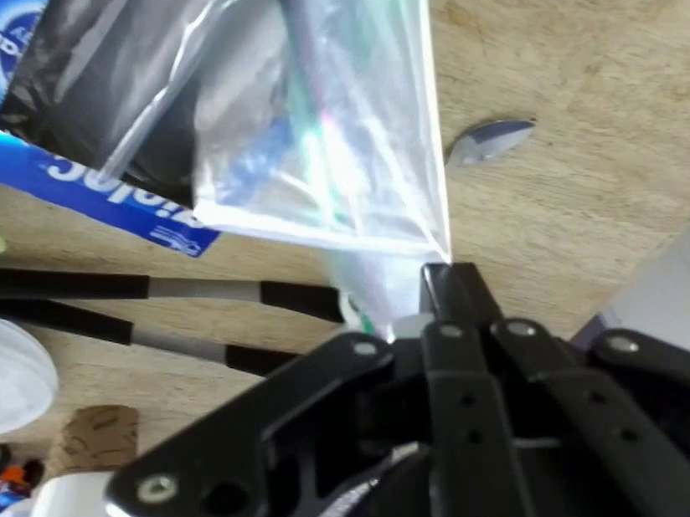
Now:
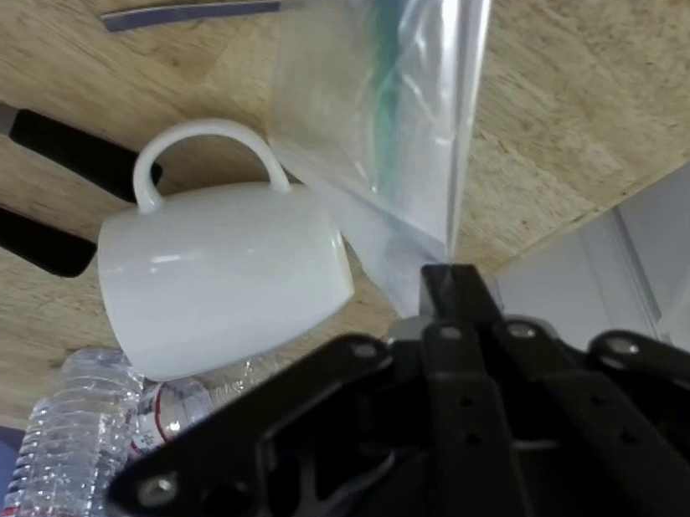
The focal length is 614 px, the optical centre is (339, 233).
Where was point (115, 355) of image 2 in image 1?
hidden
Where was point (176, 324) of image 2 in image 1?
hidden
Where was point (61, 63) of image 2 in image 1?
[282, 247]
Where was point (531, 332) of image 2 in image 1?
on the gripper
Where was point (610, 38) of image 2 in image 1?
[641, 131]
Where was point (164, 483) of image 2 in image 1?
on the gripper
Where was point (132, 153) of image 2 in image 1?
[331, 288]
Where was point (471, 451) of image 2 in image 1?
on the gripper
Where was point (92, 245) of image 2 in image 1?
hidden
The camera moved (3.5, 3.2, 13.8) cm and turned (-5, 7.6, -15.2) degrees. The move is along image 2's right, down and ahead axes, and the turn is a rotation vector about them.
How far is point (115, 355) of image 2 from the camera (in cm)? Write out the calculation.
Match in image 1: hidden, so can't triangulate
Estimated depth ≈ 49.8 cm
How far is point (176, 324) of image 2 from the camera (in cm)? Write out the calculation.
Match in image 1: hidden, so can't triangulate
Estimated depth ≈ 29.5 cm
